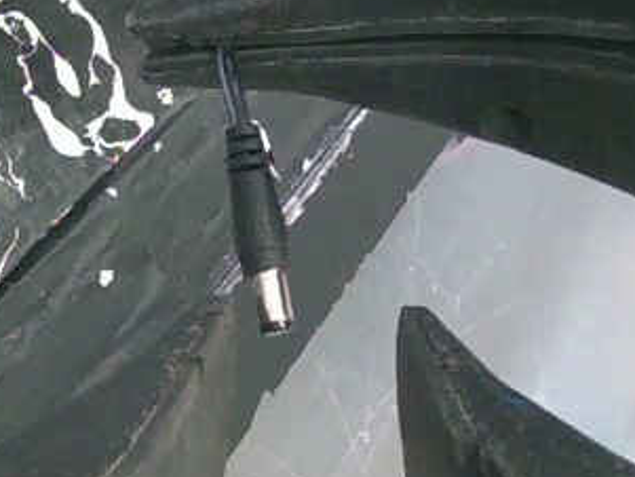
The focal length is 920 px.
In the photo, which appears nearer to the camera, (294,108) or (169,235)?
(169,235)

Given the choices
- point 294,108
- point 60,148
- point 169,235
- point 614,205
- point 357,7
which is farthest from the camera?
point 614,205

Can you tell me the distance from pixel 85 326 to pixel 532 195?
0.320 meters

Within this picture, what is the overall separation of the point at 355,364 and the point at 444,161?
0.120 metres

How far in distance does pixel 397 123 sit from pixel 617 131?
1.035 feet

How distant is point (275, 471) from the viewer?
39.3cm

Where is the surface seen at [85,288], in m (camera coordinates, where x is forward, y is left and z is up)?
(0.319, 0.081, -0.017)

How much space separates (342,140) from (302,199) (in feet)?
0.124

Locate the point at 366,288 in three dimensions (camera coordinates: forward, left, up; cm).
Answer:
(43.5, -2.3, -2.3)

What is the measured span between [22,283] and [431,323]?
0.206m

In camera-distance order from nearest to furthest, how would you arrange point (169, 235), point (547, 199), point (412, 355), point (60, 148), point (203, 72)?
point (412, 355), point (203, 72), point (60, 148), point (169, 235), point (547, 199)

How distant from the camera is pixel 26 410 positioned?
0.304m

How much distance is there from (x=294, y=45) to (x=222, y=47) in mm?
15

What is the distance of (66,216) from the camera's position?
312 millimetres

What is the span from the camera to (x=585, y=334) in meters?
0.618

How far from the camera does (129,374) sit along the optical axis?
108 millimetres

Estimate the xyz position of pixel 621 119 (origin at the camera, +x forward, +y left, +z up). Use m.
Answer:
(0.130, -0.044, 0.017)

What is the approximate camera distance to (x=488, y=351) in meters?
0.524

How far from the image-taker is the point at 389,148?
44.1 centimetres

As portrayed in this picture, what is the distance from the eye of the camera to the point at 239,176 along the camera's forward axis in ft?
0.484

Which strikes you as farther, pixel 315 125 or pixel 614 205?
pixel 614 205

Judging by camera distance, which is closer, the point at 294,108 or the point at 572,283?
the point at 294,108

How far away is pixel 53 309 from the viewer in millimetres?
310
